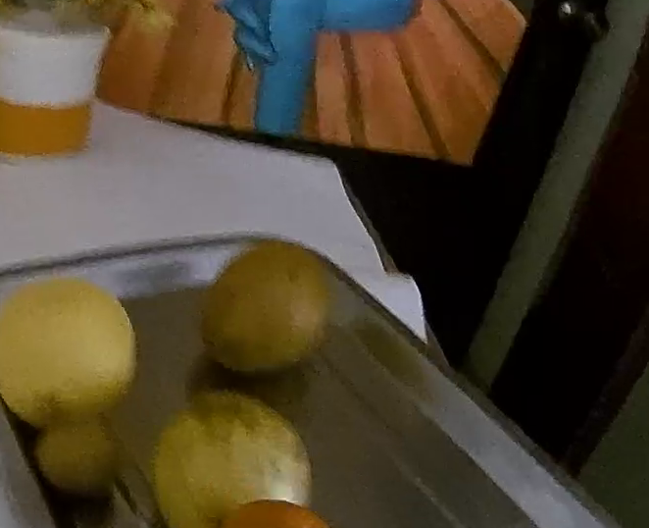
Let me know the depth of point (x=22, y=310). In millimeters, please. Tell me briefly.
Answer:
Point (x=22, y=310) has a depth from the camera of 246 mm.
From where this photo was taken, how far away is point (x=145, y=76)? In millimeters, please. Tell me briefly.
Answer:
The depth of point (x=145, y=76) is 842 mm.
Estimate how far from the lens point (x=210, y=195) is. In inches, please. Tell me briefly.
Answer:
The estimated depth of point (x=210, y=195) from the camera is 19.3 in.
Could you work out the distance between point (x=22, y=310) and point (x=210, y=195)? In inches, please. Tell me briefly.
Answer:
From point (x=22, y=310) to point (x=210, y=195) it is 10.0 in.
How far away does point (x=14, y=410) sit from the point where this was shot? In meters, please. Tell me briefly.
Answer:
Point (x=14, y=410) appears at a camera distance of 0.239 m.
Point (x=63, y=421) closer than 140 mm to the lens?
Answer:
nope
